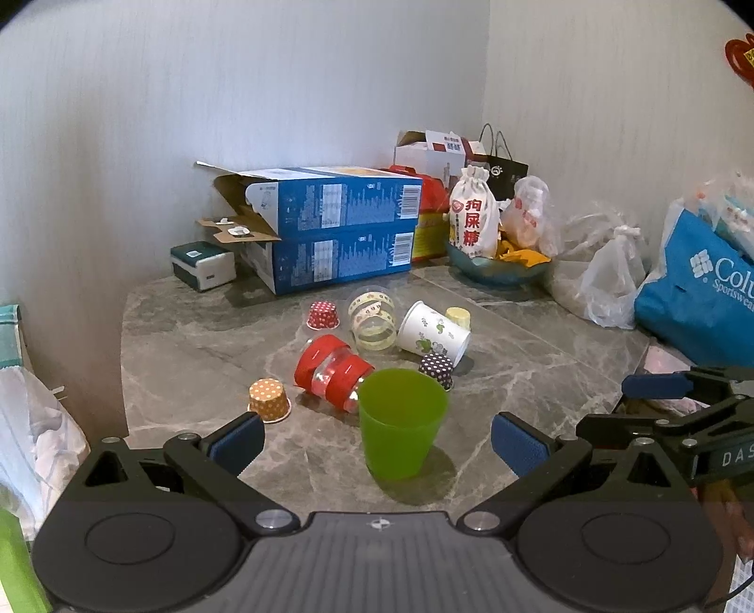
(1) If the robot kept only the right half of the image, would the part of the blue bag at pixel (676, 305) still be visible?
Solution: yes
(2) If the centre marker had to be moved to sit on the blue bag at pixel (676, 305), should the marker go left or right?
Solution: right
